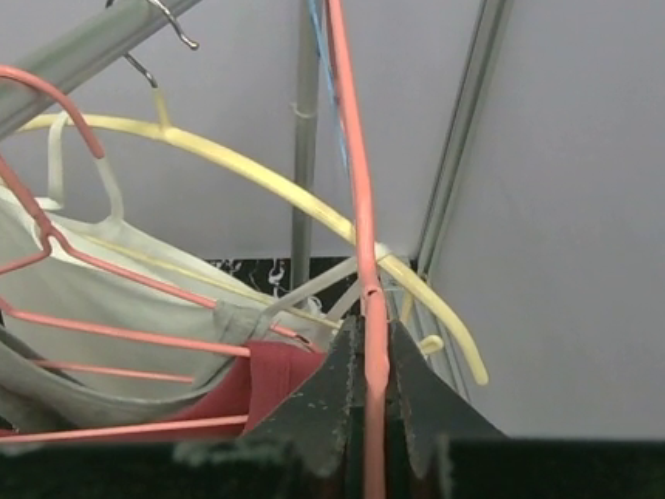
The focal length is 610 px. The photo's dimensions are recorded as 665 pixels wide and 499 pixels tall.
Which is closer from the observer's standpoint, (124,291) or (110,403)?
(110,403)

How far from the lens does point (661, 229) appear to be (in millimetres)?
439

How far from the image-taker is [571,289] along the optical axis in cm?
57.4

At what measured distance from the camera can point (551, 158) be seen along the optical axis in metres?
0.603

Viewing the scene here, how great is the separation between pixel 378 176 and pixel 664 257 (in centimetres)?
48.9

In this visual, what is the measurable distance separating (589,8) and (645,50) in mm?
97

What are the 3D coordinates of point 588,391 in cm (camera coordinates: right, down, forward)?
(24.0, 13.4, 54.9)

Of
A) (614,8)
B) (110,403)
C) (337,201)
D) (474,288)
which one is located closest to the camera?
(110,403)

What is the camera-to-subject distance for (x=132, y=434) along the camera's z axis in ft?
1.209

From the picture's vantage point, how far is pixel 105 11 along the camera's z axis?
0.281 metres

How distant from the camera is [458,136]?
0.811 metres

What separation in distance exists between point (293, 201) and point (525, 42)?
440mm

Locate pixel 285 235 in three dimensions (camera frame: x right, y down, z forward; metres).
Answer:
(-0.071, -0.021, 0.934)

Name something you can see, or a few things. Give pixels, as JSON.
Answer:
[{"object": "thin pink wire", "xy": [347, 105]}]

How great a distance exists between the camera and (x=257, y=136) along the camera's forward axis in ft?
2.627

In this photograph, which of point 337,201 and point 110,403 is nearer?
point 110,403

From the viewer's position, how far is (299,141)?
0.622m

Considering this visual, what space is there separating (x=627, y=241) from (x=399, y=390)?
0.453 meters
